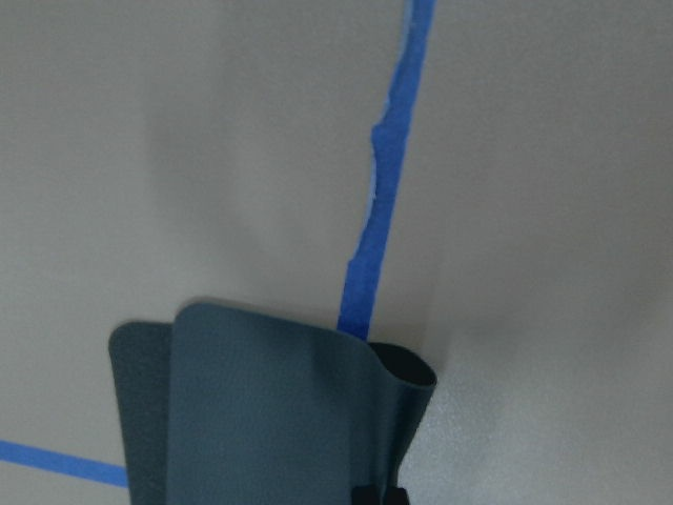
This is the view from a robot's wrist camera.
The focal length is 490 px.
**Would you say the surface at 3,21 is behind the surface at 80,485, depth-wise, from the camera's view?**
nope

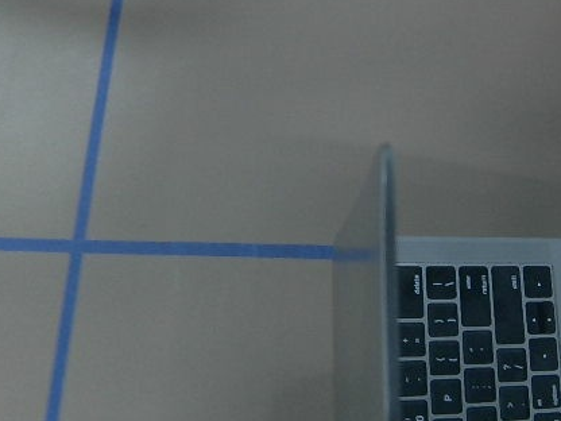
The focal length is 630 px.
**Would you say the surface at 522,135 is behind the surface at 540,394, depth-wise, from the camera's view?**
yep

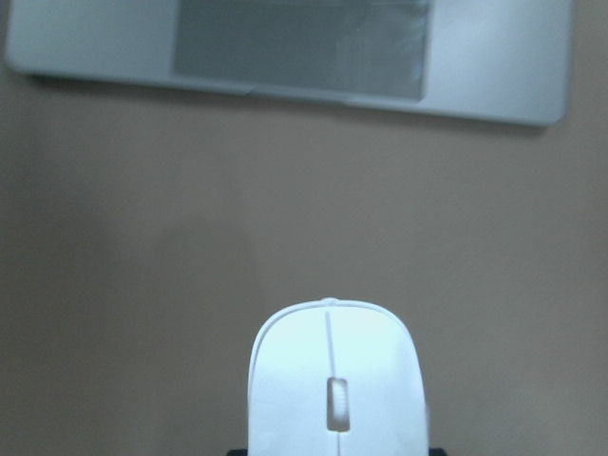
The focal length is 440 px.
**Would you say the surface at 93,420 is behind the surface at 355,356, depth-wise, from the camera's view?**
yep

